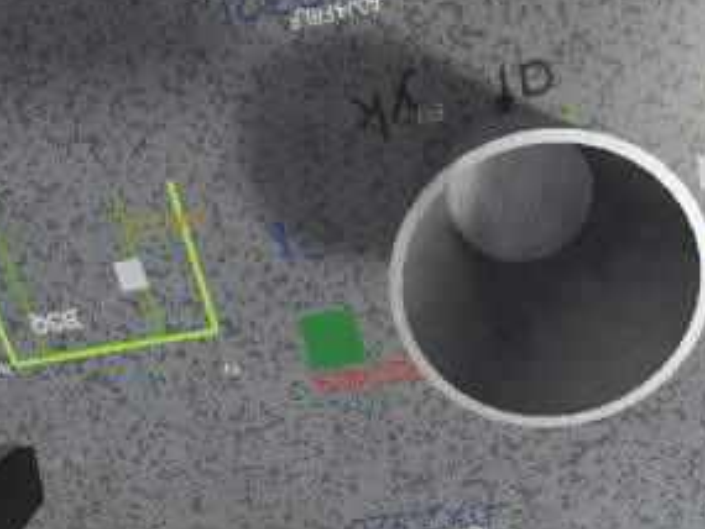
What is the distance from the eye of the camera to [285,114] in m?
0.270

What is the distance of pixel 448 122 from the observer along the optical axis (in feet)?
0.868

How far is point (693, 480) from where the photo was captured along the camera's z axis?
302 millimetres

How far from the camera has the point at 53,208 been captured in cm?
29.1

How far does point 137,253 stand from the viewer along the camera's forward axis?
0.294m

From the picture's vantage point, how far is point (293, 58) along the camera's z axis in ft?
0.862

